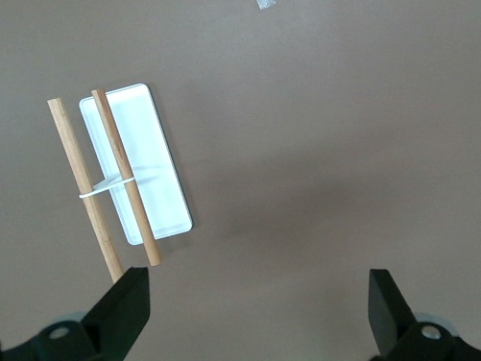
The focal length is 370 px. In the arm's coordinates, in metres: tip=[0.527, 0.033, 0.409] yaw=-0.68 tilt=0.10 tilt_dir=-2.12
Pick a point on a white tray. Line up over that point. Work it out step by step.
White tray: at (156, 160)
Spot straight below the gripper: (274, 125)
Offset right in the picture ≈ -0.183 m
Offset up in the picture ≈ -0.050 m
Picture right, in the arm's axes = (cos(yaw), sin(yaw)) = (cos(-0.68), sin(-0.68)) = (0.778, -0.629)
Picture up, in the arm's axes = (-sin(yaw), cos(yaw)) = (0.629, 0.778)
Move = offset right × picture right + offset up × picture up = -0.183 × (0.778, -0.629) + (-0.050) × (0.629, 0.778) = (-0.174, 0.076) m
Goal = tip + move = (0.527, 0.033) + (-0.174, 0.076) = (0.353, 0.109) m
Length of the move = √((-0.174)² + 0.076²) = 0.190 m
Lined up before the move (within 0.02 m)? 0.190 ≥ 0.02, so no
